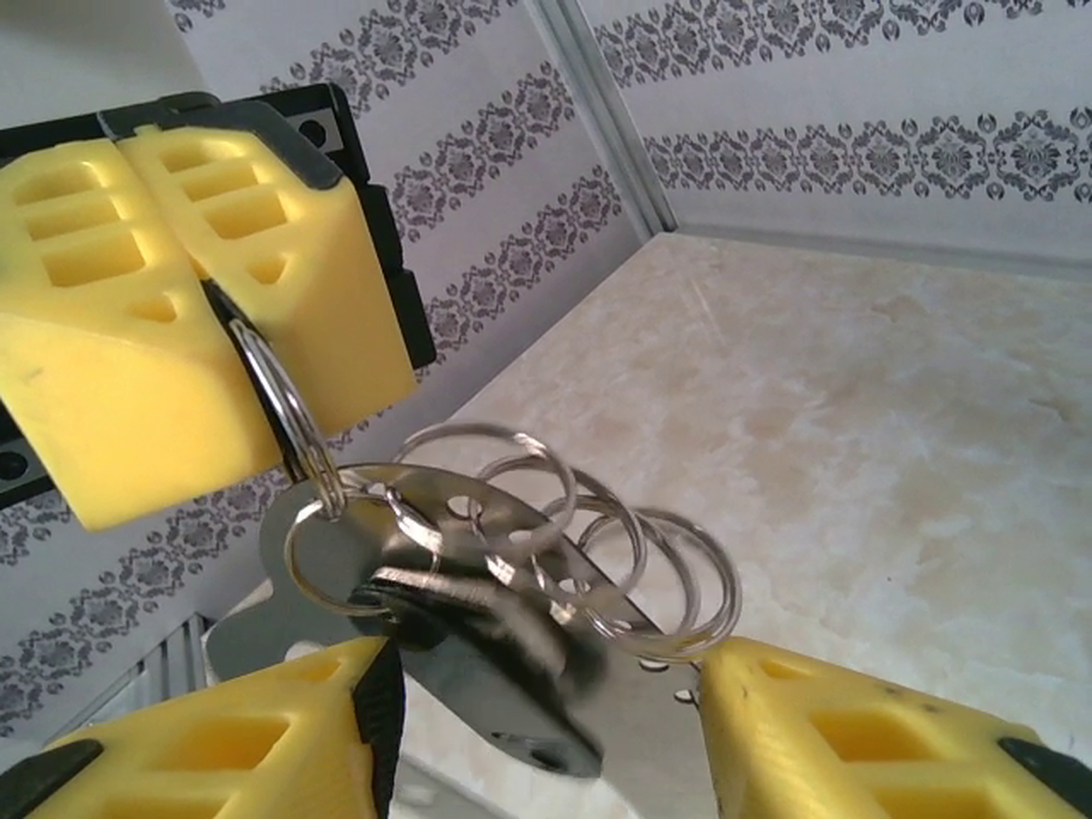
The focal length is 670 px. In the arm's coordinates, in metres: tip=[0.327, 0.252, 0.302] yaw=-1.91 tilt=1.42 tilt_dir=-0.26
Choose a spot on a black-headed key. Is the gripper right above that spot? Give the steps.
Black-headed key: pixel (410, 601)
Where the gripper would land: below the picture
Gap right in the picture ≈ -0.023 m
Gap up in the picture ≈ 0.016 m
Picture right, in the arm's axes = (cos(yaw), sin(yaw)) = (cos(-1.91), sin(-1.91)) = (-0.333, -0.943)
Picture up, in the arm's axes = (-sin(yaw), cos(yaw)) = (0.943, -0.333)
Move = gap right · picture right + gap up · picture up = -0.023 · (-0.333, -0.943) + 0.016 · (0.943, -0.333) = (0.023, 0.016) m
New position = tip + move = (0.327, 0.252) + (0.023, 0.016) = (0.350, 0.268) m
Length of the move = √(0.023² + 0.016²) = 0.028 m
Lined up (within 0.02 m)? 0.028 ≥ 0.02, so no
